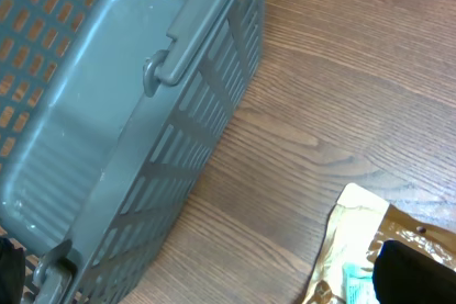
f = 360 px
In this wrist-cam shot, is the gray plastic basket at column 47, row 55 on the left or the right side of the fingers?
Left, judging by the image.
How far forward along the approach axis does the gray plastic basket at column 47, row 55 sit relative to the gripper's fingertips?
Around 0.362 m to go.
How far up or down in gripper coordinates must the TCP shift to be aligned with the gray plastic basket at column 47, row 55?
Move the gripper 0.033 m down.
